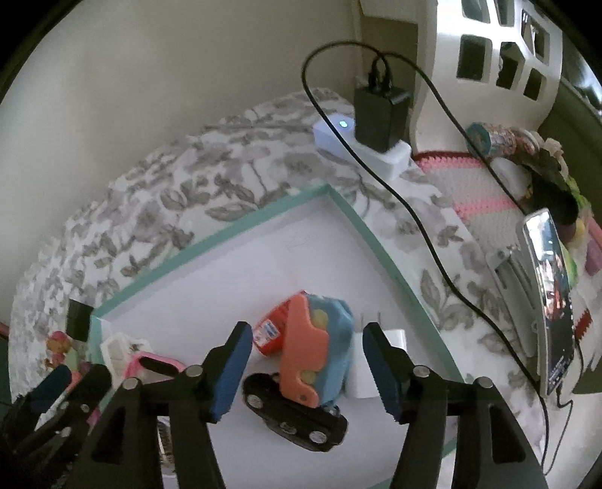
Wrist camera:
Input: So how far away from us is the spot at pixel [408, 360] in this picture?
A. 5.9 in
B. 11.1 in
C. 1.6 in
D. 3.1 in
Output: D
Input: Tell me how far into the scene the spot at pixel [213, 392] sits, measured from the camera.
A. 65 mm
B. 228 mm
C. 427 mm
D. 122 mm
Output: A
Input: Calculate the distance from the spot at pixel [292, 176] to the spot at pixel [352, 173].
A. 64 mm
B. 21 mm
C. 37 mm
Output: A
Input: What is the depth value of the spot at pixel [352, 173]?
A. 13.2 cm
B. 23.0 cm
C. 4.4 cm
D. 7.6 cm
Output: B
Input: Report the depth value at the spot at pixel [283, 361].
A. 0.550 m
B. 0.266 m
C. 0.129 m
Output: C
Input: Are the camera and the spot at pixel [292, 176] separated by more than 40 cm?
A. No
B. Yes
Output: A
